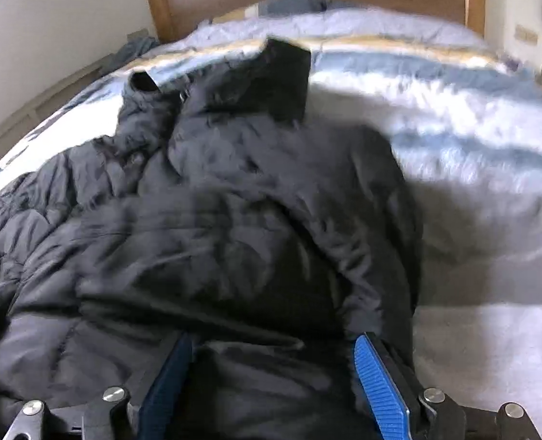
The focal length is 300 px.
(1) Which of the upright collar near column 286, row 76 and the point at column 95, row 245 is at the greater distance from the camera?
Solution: the upright collar near column 286, row 76
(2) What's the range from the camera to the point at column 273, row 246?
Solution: 0.122 meters
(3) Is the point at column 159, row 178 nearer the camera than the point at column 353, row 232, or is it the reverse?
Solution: the point at column 353, row 232
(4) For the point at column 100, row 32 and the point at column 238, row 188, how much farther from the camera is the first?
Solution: 1.313 meters
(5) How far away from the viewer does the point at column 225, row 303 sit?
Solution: 0.109 meters
